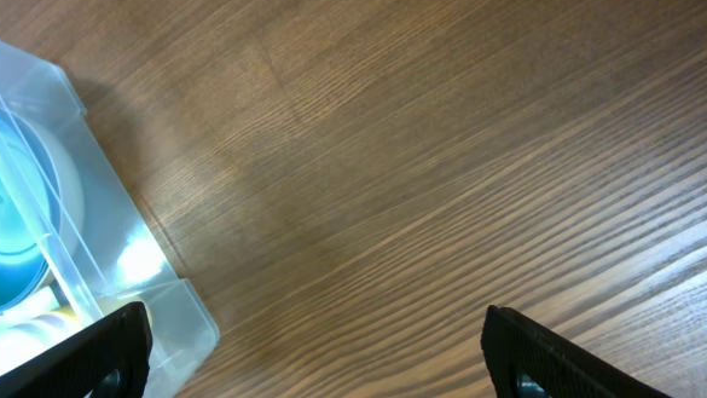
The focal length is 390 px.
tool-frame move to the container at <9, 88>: Left: 264 millimetres, up: 6 millimetres and forward: 249 millimetres.
